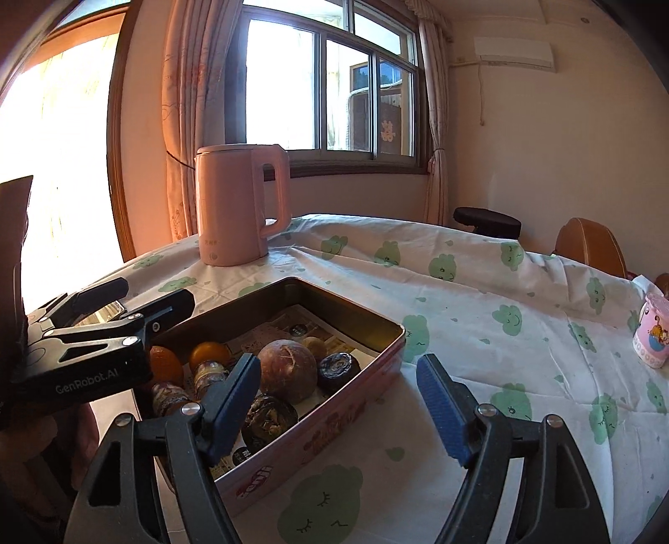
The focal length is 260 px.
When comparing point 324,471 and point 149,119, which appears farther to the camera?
point 149,119

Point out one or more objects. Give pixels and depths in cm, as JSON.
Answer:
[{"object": "big purple fruit", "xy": [289, 368], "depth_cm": 16.1}, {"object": "tin", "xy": [356, 318], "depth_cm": 23.9}]

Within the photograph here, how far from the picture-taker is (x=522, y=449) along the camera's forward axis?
5.5 centimetres

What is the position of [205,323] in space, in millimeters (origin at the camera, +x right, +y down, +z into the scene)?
(-124, 33, 218)

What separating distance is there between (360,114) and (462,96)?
1.255m

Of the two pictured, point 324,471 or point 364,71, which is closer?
point 324,471

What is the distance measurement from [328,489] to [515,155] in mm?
2609

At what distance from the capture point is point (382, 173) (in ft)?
5.613

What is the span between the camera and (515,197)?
1.840m

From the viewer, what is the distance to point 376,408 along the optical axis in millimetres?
182

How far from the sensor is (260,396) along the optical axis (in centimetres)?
15.3

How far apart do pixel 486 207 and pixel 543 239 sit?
0.645 m

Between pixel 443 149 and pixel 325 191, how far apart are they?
1.344m

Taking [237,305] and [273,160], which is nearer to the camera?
[237,305]

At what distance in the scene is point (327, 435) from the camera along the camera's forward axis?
0.479 feet

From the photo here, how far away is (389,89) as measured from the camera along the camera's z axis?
1.609 m

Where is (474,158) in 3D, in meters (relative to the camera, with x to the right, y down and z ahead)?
(1.318, -1.245, 1.988)

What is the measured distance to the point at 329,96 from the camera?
129.1 centimetres
